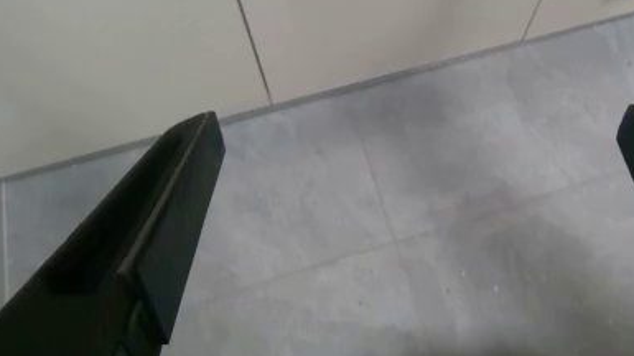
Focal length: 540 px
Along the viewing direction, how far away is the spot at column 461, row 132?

Looks like 861 mm.

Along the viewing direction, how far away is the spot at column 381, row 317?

Looks like 769 mm.

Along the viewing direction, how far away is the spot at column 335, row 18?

Looks like 630 mm.

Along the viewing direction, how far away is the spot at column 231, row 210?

Looks like 842 mm.

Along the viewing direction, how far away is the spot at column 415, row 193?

Looks like 830 mm.

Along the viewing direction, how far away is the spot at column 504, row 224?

Looks like 800 mm.

